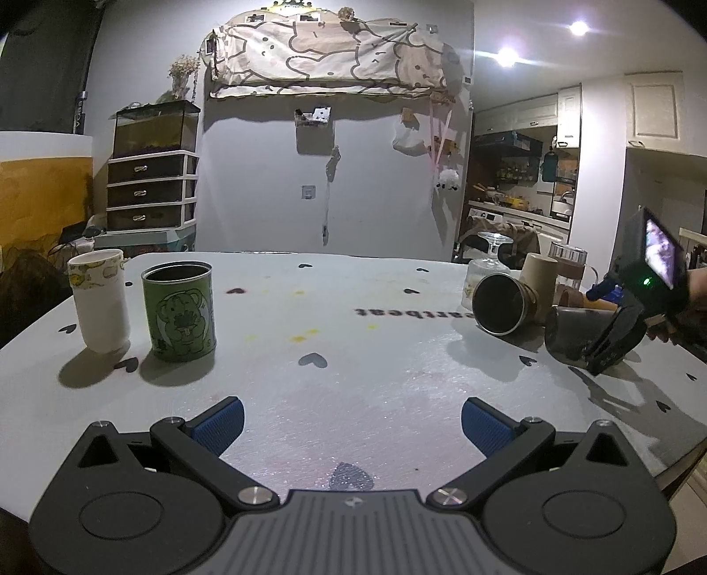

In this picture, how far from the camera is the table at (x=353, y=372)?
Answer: 31.5 cm
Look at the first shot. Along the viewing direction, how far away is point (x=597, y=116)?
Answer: 136.0 cm
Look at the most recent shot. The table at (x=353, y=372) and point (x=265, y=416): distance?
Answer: 10.3 cm
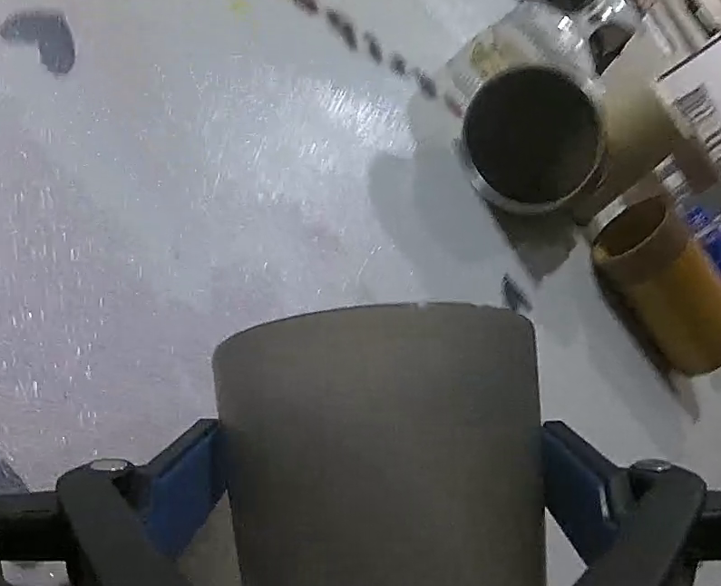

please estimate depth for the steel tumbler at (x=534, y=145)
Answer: 37.1 cm
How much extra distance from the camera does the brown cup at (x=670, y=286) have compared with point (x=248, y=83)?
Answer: 16.0 cm
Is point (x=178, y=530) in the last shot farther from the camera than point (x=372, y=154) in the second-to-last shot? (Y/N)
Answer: N
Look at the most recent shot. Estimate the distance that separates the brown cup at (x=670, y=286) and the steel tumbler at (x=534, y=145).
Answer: 14.8 cm
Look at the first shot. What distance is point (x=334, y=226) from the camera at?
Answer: 132.9 cm
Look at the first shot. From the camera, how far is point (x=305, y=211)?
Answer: 129.0 cm
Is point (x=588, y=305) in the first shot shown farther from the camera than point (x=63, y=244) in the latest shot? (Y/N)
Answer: Y
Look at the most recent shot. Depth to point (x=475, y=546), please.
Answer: 11.5 cm
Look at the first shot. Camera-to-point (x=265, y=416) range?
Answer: 24.3 cm
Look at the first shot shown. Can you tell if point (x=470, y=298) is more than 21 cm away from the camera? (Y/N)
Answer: Y
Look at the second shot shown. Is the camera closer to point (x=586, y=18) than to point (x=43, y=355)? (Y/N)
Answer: N
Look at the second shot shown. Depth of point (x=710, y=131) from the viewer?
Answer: 47.2 cm
